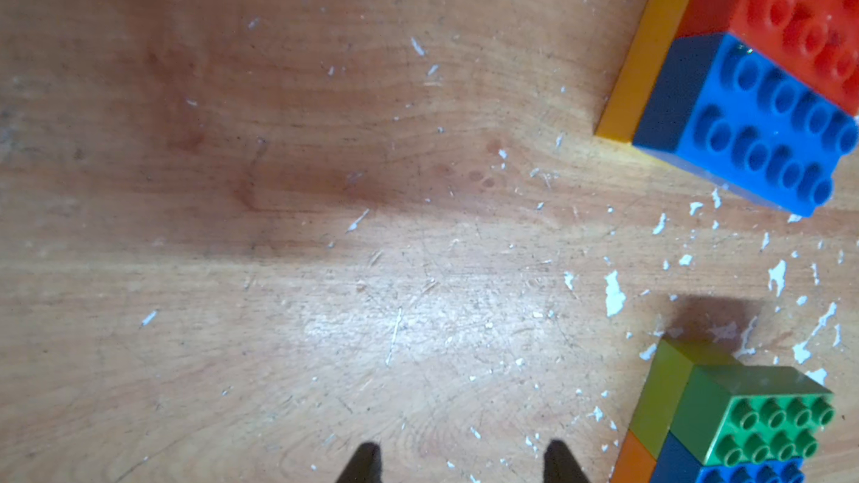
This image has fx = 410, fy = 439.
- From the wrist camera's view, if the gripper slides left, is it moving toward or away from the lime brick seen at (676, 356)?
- Away from
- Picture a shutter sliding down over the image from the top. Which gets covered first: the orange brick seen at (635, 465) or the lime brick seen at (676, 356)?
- The lime brick
